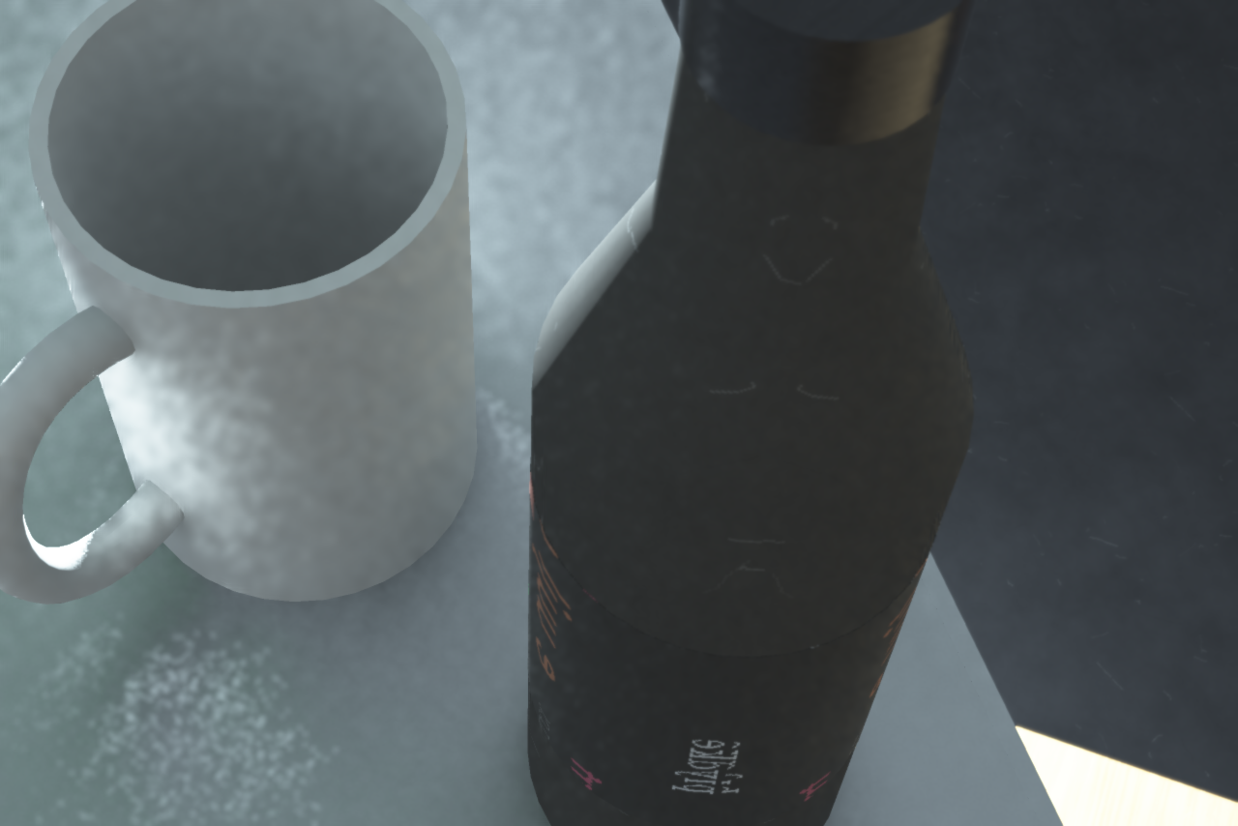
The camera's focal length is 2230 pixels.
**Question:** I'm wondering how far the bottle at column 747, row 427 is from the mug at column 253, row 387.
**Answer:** 117 mm

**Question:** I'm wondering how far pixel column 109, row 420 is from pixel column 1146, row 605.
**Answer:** 1373 mm

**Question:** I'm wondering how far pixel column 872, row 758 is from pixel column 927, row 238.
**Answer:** 1482 mm

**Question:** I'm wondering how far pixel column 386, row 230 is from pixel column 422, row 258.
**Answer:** 79 mm

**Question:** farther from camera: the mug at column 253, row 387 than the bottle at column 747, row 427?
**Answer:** yes

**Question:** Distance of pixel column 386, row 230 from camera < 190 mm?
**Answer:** no

